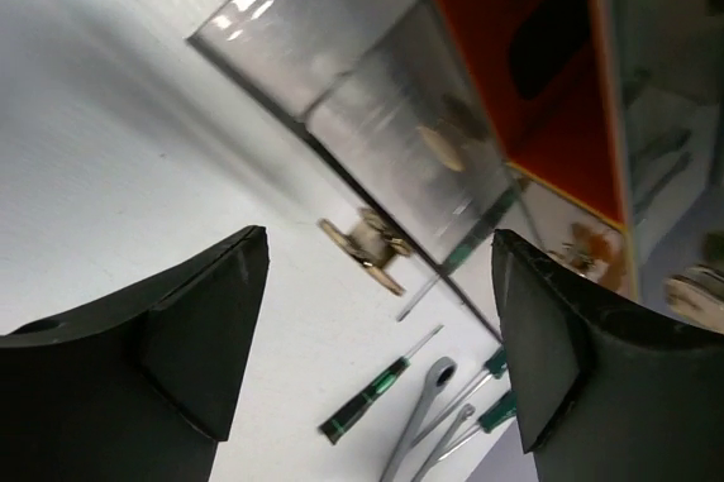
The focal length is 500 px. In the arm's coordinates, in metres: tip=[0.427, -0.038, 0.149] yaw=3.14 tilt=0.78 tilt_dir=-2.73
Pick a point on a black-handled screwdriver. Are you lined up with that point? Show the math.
Black-handled screwdriver: at (342, 421)
Spot straight below the gripper: (196, 102)
Error right in the image ≈ 0.055 m
Error up in the image ≈ -0.325 m
Image right, in the arm's axes = (cos(yaw), sin(yaw)) = (cos(3.14), sin(3.14)) = (-1.000, 0.002)
Image up, in the arm's axes = (-sin(yaw), cos(yaw)) = (-0.002, -1.000)
Move = error right * image right + error up * image up = 0.055 * (-1.000, 0.002) + (-0.325) * (-0.002, -1.000) = (-0.054, 0.325) m
Goal = tip + move = (0.427, -0.038) + (-0.054, 0.325) = (0.373, 0.287) m
Length of the move = sqrt((-0.054)^2 + 0.325^2) = 0.329 m
Lined up (within 0.02 m)? 0.329 >= 0.02, so no
